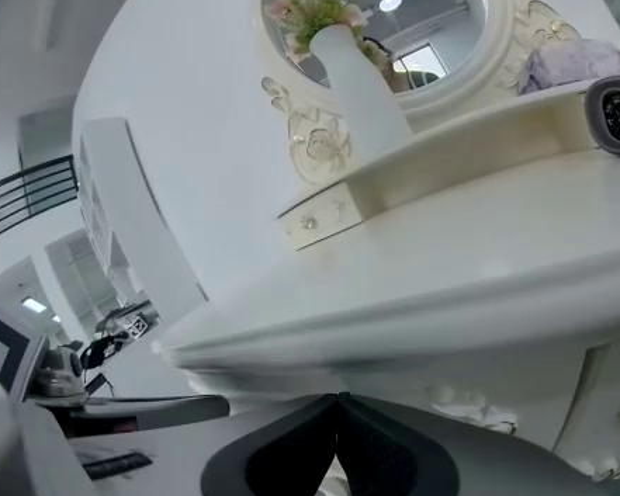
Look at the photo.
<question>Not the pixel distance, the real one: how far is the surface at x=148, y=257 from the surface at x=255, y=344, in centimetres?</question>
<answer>111</answer>
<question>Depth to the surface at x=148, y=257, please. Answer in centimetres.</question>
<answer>91</answer>
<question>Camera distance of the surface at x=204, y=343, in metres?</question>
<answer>0.13</answer>
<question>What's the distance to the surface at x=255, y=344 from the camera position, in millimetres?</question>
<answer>96</answer>
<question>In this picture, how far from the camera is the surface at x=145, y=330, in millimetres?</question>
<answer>828</answer>
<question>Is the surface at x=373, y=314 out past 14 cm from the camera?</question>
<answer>nope</answer>
